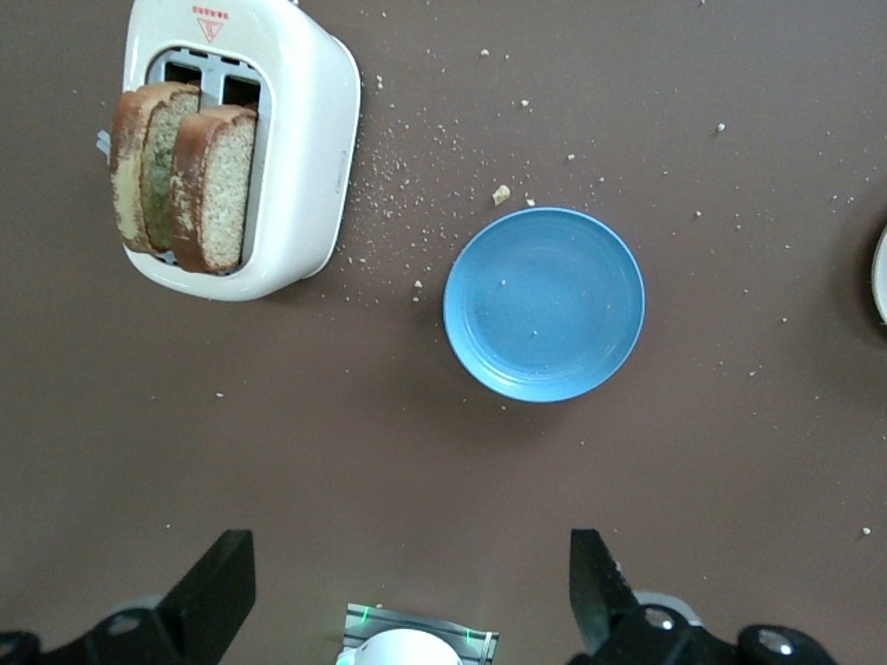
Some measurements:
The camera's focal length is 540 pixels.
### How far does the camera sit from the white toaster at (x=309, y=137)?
15.2in

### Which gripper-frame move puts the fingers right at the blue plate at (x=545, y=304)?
4.3in to the right; 2.5in up; 15.4in forward

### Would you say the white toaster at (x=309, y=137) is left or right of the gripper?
left

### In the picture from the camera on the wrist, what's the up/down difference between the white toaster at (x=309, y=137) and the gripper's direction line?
7.4in up

